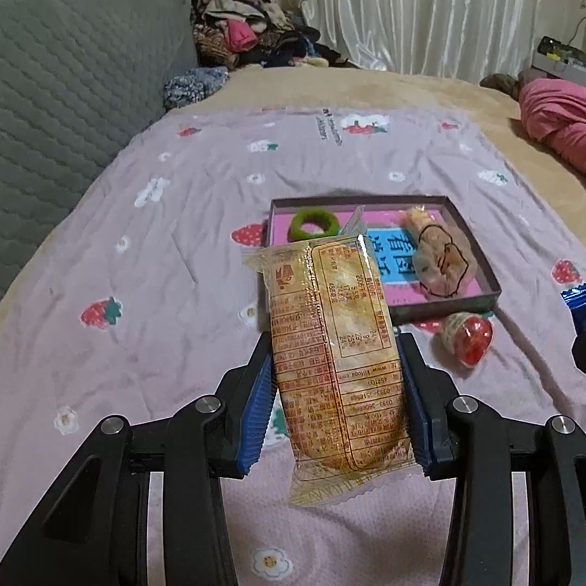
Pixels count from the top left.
Q1. Depth-wise, which is further back, the yellow cracker packet at pixel (338, 373) or the pink strawberry sheet at pixel (131, 312)?
A1. pink strawberry sheet

Q2. How wide does the hand have to open to take the yellow cracker packet at pixel (338, 373), in cm? Leave out the unit.
A2. 3.9

Q3. How far do you reckon the yellow cracker packet at pixel (338, 373) is from the pink strawberry sheet at pixel (131, 312), in cm? Leave out the unit.
A3. 38.7

